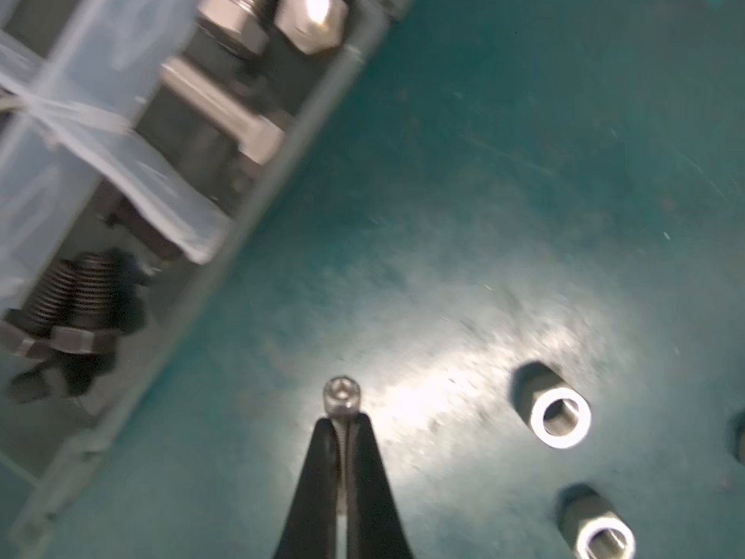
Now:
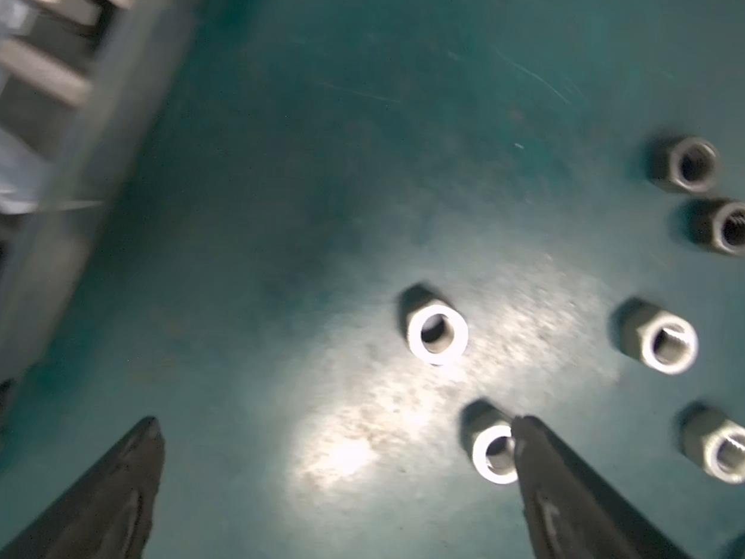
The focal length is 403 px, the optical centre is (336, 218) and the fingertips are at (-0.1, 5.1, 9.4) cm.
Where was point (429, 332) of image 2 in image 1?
[549, 411]
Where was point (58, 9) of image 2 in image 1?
[237, 37]
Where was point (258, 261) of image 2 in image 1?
[380, 310]
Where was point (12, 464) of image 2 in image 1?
[110, 474]
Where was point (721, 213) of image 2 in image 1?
out of view
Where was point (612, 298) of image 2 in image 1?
[733, 403]
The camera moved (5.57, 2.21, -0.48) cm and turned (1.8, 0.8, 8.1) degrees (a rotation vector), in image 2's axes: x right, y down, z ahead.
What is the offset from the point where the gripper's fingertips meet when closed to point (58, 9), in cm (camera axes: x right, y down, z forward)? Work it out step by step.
Match in image 1: (237, 37)
Lens distortion: small
Corrected for the turn = (237, 37) rotated by (-1.8, -0.8, -8.1) degrees = (209, 67)
Shift in x = 209 - 58 = 151 px
Pixels from centre = 209 - 336 = -127 px
Depth = (focal length * move right - pixels from centre * move ahead) / shift = (403 * 5.57 - (-127) * (-0.48)) / 151 = (2244.71 - 60.96) / 151 = 2183.75 / 151 = 14.5 cm
Right of the camera ≈ -10.0 cm
Down from the camera ≈ -7.0 cm
From the fingertips = (right, down, depth) - fingertips = (-10.0, -7.0, 14.5) - (-0.1, 5.1, 9.4) = (-9.9, -12.1, 5.1) cm
Would the fingertips close on that exact spot? no
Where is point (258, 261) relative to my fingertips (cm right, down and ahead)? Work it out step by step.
Match in image 1: (380, 310)
Lens distortion: small
Corrected for the turn = (380, 310) rotated by (-1.8, -0.8, -8.1) degrees = (388, 316)
Shift in x = 388 - 258 = 130 px
Pixels from centre = 388 - 336 = 52 px
Depth = (focal length * move right - pixels from centre * move ahead) / shift = (403 * 5.57 - 52 * (-0.48)) / 130 = (2244.71 - (-24.96)) / 130 = 2269.67 / 130 = 17.5 cm
Right of the camera = (x - centre x) * depth / focal length = (258 - 336) * 17.5 / 403 = -3.4 cm
Down from the camera = (y - centre y) * depth / focal length = (261 - 218) * 17.5 / 403 = 1.9 cm
From the fingertips = (right, down, depth) - fingertips = (-3.4, 1.9, 17.5) - (-0.1, 5.1, 9.4) = (-3.3, -3.2, 8.1) cm
Would the fingertips close on that exact spot? no
